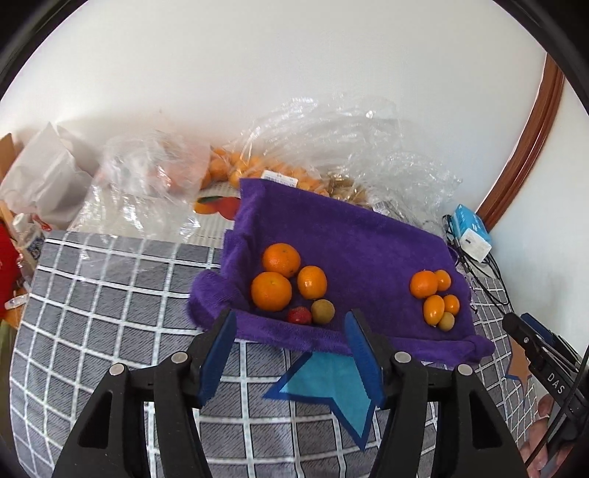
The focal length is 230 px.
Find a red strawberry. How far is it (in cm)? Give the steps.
Pixel: (299, 316)
Endpoints: (287, 314), (311, 316)
Span in pixels = √((311 − 287)² + (316 − 314)²) = 24 px
True span ≈ 2.3 cm
Depth = focal length × true span / span in pixels = 230 × 2.3 / 24 = 22.0 cm
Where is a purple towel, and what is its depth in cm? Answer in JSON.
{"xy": [369, 254], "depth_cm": 31.4}
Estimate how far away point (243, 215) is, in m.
0.263
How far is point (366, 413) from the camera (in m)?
0.175
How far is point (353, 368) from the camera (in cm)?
20.6
